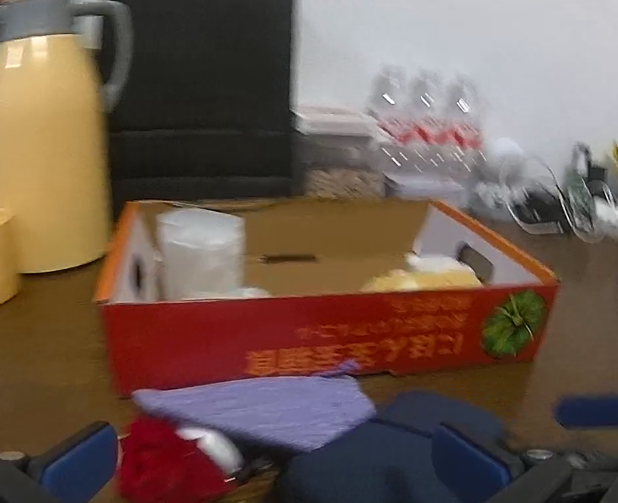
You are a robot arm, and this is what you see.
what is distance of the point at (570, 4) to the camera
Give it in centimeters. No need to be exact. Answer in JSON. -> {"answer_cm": 73}
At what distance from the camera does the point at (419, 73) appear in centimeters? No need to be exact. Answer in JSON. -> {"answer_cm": 74}
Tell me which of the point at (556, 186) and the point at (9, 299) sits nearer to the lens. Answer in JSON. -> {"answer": "point at (9, 299)"}
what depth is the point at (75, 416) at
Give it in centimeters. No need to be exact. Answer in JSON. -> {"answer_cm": 27}
